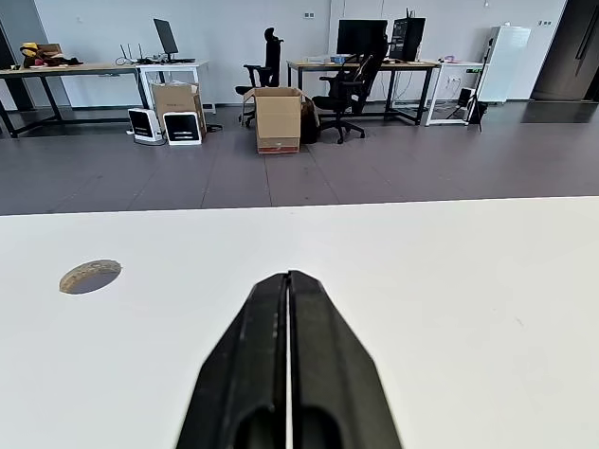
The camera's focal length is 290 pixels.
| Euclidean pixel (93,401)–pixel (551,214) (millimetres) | 611 |
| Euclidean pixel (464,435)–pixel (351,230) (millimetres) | 256 |
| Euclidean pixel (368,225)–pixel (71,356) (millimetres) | 357 |
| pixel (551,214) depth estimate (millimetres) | 446 |
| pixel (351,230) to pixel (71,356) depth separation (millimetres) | 163 |
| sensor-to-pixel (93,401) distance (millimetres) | 205 |
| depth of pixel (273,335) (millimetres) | 65 |
